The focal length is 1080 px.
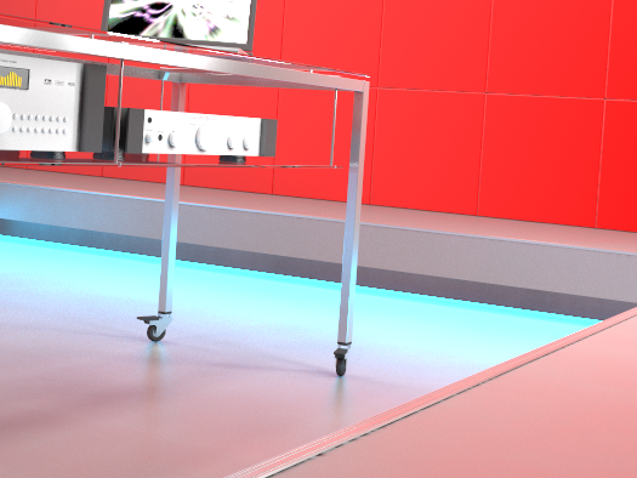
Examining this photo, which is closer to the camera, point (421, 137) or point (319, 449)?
point (319, 449)

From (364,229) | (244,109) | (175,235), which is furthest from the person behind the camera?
(244,109)

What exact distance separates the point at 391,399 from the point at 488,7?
2.39m

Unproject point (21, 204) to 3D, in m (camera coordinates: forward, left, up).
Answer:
(4.54, 1.20, 0.15)

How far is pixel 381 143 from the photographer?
454cm

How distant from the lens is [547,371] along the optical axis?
146 cm

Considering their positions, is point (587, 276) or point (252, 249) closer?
point (587, 276)

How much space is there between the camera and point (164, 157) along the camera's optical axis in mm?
2230

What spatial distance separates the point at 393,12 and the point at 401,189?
2.45 feet

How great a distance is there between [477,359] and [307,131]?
2.18 meters

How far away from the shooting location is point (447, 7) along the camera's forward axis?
435cm

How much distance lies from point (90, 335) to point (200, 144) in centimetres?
96

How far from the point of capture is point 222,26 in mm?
2438

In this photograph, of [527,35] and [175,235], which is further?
[527,35]

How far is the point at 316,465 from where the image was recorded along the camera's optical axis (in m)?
1.01

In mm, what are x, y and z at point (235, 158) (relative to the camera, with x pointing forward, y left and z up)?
(2197, 165, 164)

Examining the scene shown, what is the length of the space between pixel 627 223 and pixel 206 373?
2.12 m

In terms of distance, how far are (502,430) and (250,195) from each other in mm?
3590

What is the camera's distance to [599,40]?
158 inches

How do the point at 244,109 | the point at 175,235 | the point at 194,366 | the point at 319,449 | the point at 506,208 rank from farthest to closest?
the point at 244,109 > the point at 506,208 > the point at 175,235 > the point at 194,366 > the point at 319,449

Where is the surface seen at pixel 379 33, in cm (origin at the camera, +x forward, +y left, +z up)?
(452, -26, 87)

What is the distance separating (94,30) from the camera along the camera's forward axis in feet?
5.60

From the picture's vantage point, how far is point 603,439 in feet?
3.73
